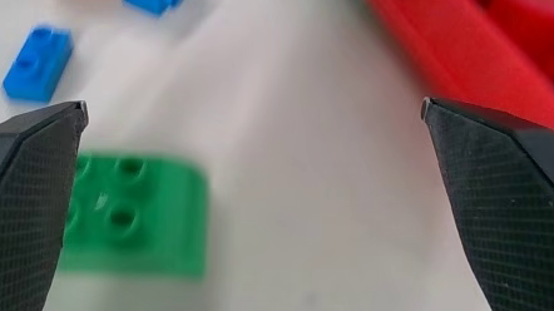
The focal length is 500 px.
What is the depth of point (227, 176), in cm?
17.3
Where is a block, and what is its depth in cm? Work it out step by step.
Pixel: (36, 69)
Endpoints: (22, 99), (54, 28)
Span in pixels = √((54 - 22)² + (99 - 28)²) = 78 px
Physical span ≈ 2.9 cm
Distance from the camera = focal length × physical span / span in pixels = 500 × 2.9 / 78 = 18.6 cm
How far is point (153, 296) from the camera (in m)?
0.146
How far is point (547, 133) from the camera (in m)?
0.076
